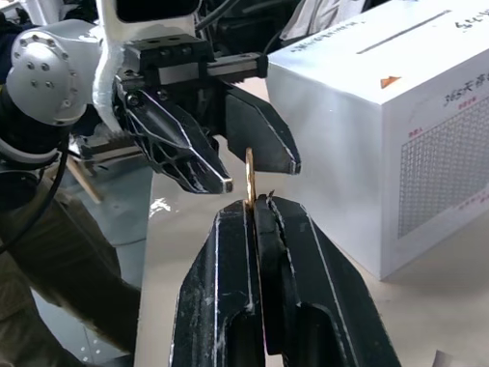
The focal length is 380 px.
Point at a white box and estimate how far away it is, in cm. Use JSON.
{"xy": [409, 155], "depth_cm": 23.4}
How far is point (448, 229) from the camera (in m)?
0.29
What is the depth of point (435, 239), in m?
0.29
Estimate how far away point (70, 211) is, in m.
0.84
